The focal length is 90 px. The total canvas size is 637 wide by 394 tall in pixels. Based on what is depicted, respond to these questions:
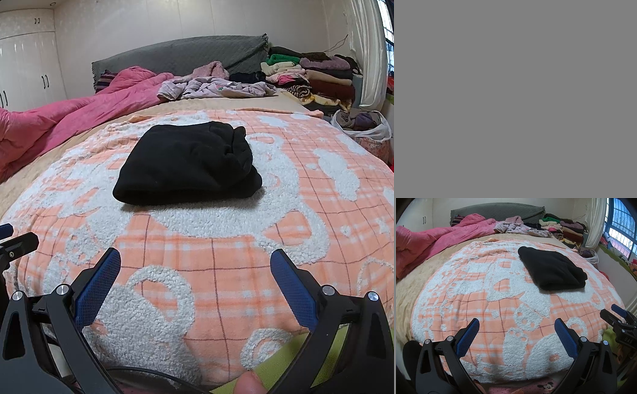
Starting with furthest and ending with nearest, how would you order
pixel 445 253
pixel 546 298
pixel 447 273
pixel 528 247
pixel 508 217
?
1. pixel 508 217
2. pixel 445 253
3. pixel 528 247
4. pixel 447 273
5. pixel 546 298

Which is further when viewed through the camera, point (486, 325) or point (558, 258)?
point (558, 258)

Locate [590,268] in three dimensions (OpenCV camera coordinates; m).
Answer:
(0.495, -0.174, 0.457)

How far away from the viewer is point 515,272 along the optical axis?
30.3cm

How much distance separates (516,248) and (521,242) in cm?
12.7

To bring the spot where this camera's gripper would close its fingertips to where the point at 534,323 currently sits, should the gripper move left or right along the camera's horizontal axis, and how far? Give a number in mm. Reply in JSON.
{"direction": "right", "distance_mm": 38}

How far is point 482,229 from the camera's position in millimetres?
739

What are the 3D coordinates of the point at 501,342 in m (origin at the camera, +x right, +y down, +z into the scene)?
(-0.028, 0.090, 0.153)

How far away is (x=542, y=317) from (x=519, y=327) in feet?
0.187

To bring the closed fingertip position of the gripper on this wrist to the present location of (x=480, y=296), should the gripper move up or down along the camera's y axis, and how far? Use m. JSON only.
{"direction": "up", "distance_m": 0.029}

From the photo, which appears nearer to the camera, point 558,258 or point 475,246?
point 558,258

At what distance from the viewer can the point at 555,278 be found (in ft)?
0.737

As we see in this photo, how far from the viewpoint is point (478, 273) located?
0.917 ft

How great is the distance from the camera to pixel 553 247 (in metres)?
0.642

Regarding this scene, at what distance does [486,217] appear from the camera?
1346 millimetres

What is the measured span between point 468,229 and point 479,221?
2.801 ft

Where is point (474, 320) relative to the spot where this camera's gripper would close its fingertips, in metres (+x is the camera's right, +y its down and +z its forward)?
(-0.051, -0.003, -0.030)

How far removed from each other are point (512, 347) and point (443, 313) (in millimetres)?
175

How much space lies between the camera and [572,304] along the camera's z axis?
22.5cm

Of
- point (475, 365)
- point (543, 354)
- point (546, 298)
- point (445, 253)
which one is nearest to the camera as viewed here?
point (475, 365)

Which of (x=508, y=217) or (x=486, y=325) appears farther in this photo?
(x=508, y=217)

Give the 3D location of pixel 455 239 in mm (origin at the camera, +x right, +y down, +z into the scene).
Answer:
(-544, -487, 595)

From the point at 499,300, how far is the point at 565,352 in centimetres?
18.9

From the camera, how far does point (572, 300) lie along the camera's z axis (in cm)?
23.4

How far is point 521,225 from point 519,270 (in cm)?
106.3

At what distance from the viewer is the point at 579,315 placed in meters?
0.203

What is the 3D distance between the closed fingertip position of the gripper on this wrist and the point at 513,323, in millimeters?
55
